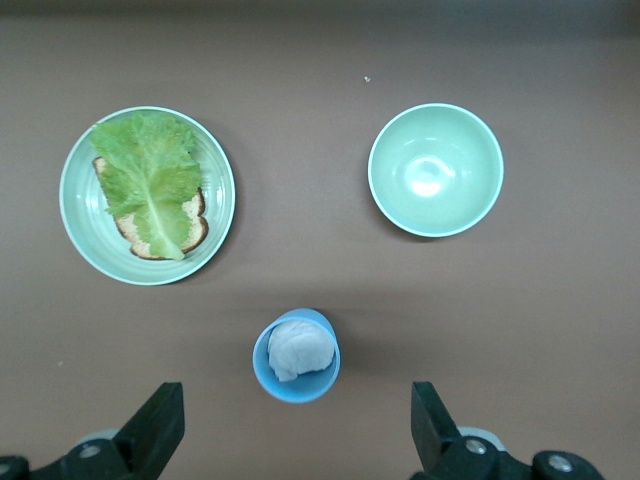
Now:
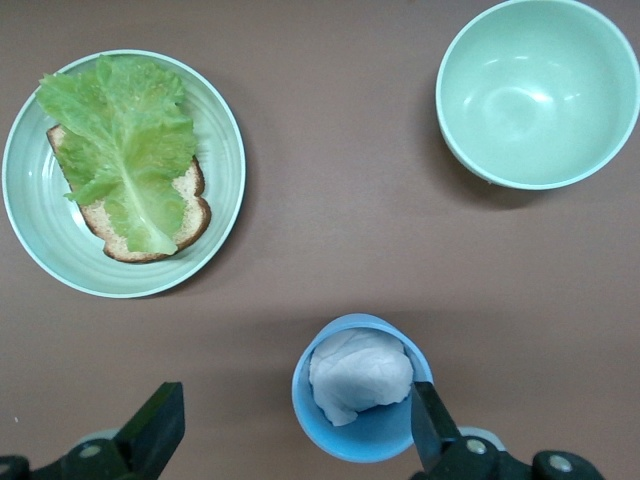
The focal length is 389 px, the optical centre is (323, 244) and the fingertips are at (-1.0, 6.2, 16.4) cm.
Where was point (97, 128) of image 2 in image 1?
[131, 164]
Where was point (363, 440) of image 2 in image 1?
[298, 390]
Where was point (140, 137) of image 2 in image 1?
[161, 173]
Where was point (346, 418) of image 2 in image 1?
[289, 377]
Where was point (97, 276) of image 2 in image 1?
[124, 267]
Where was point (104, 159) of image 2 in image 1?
[134, 186]
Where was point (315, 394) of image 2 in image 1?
[269, 360]
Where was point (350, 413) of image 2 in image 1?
[292, 374]
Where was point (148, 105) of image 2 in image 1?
[168, 149]
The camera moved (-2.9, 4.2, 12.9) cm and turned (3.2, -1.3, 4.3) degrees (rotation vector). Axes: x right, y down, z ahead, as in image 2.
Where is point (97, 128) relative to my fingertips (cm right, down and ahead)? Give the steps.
In image 1: (131, 164)
Lens distortion: small
Without the rotation = (131, 164) rotated by (-3.2, 1.3, -4.3) degrees = (139, 201)
Parallax in y = 201 - 128 = 73 px
Pixels from centre = 201 - 244 = -43 px
Depth = (focal length · move down - pixels from centre · move ahead) / parallax = (389 · 4.2 - (-43) · 12.9) / 73 = (1633.8 - (-554.7)) / 73 = 2188.5 / 73 = 30.0 cm
Right of the camera ≈ -17.7 cm
Down from the camera ≈ -9.0 cm
Offset = (right, down, depth) - fingertips = (-17.7, -9.0, 30.0) - (-1.0, 6.2, 16.4) = (-16.7, -15.2, 13.6) cm
Would closing now pinch that exact spot? no
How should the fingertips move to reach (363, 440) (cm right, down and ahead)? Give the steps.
In image 1: (298, 390)
Lens distortion: small
Without the rotation = (298, 390) rotated by (-3.2, 1.3, -4.3) degrees = (318, 416)
Parallax in x = 318 - 363 = -45 px
Pixels from centre = 318 - 323 = -5 px
Depth = (focal length · move right - pixels from centre · move ahead) / parallax = (389 · (-2.9) - (-5) · 12.9) / (-45) = (-1128.1 - (-64.5)) / (-45) = -1063.6 / (-45) = 23.6 cm
Right of the camera = (x - centre x) · depth / focal length = (363 - 323) · 23.6 / 389 = 2.4 cm
Down from the camera = (y - centre y) · depth / focal length = (440 - 244) · 23.6 / 389 = 11.9 cm
Offset = (right, down, depth) - fingertips = (2.4, 11.9, 23.6) - (-1.0, 6.2, 16.4) = (3.4, 5.7, 7.2) cm
Would closing now pinch that exact spot? no
